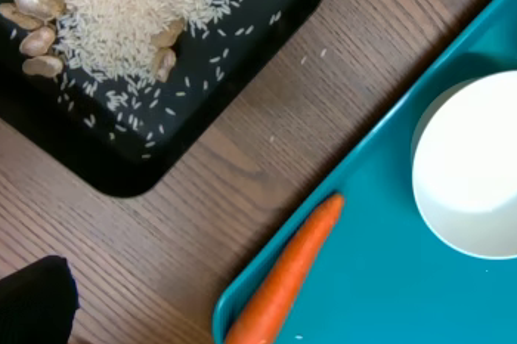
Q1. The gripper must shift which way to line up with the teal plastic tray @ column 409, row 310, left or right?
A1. Right.

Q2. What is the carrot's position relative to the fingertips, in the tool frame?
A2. Left: 3.3 cm, down: 20.1 cm, forward: 15.2 cm.

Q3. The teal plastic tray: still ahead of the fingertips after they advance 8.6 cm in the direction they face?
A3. Yes.

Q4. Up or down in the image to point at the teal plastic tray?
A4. Down.

